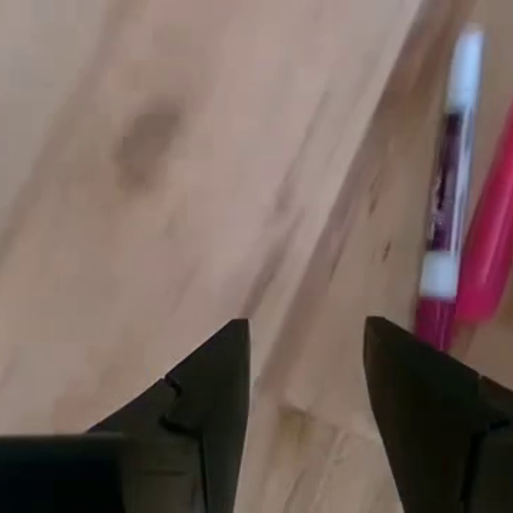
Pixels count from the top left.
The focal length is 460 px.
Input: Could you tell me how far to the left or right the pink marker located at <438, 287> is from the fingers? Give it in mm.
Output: 41 right
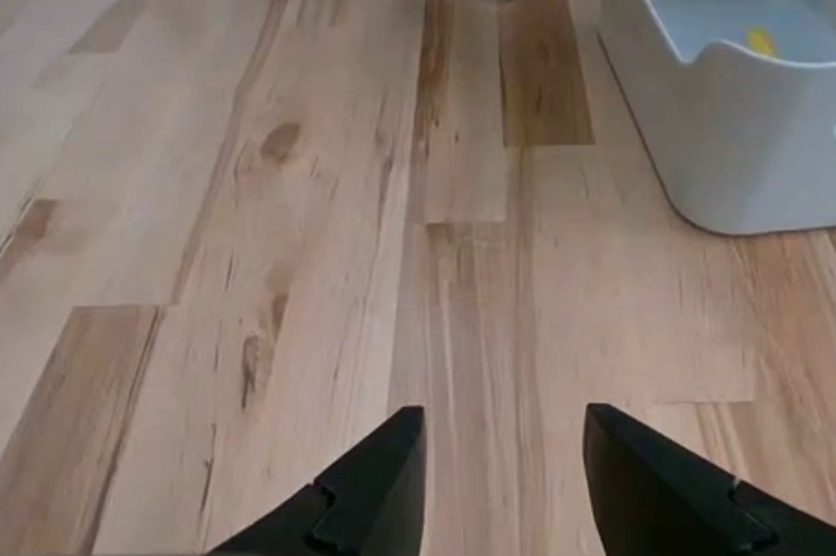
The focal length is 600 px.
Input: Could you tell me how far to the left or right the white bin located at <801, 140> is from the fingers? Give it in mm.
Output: 106 right
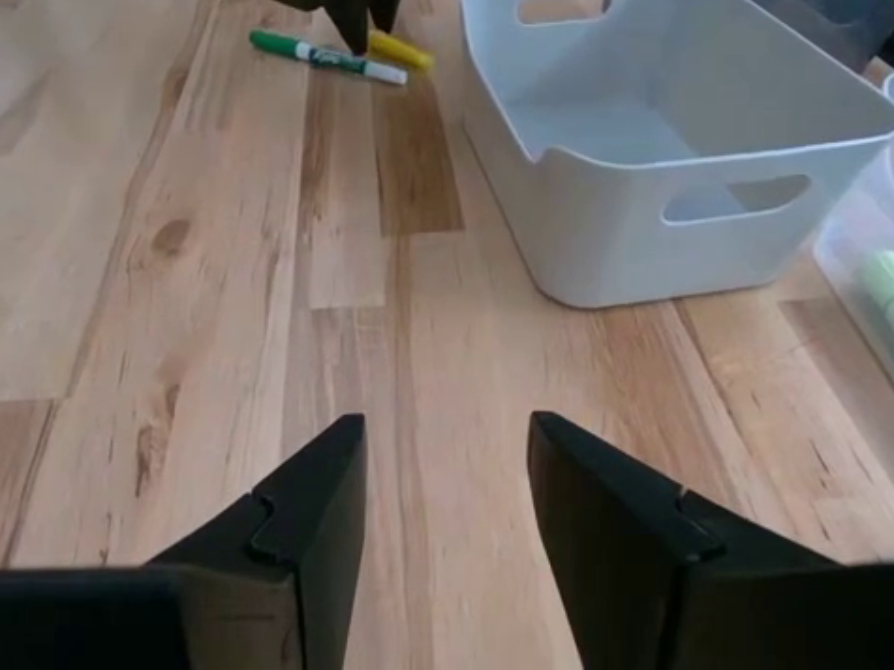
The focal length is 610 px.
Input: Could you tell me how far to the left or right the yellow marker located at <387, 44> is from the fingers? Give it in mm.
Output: 18 left
